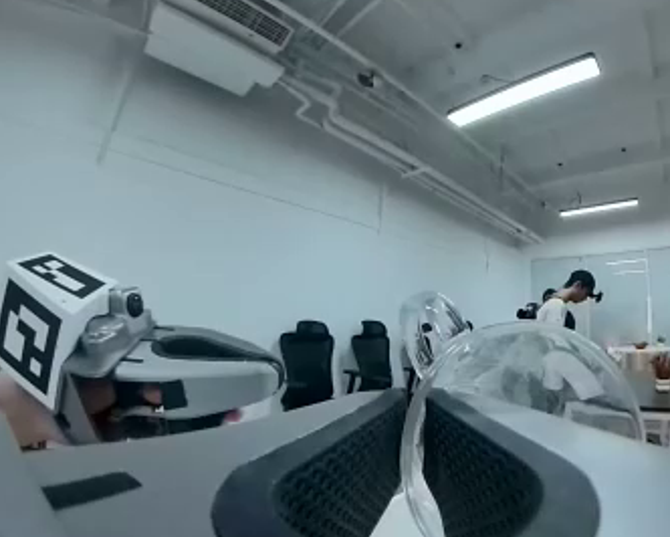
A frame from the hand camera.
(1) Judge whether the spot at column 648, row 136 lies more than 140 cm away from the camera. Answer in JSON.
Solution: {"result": true}
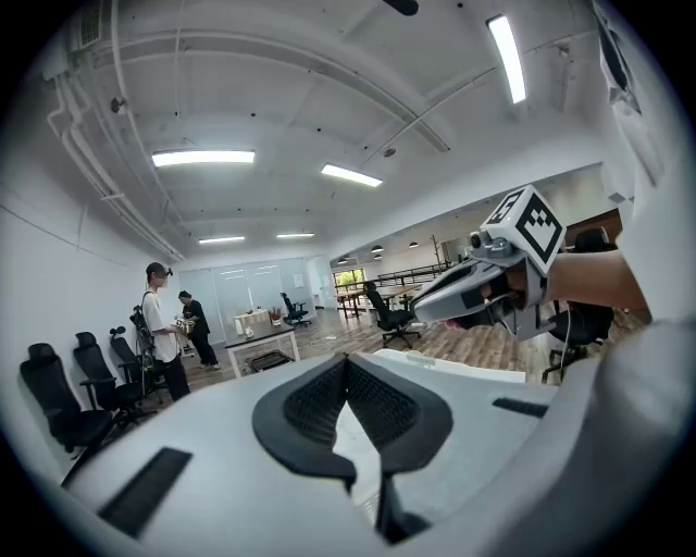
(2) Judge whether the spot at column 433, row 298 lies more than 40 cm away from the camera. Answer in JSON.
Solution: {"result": false}
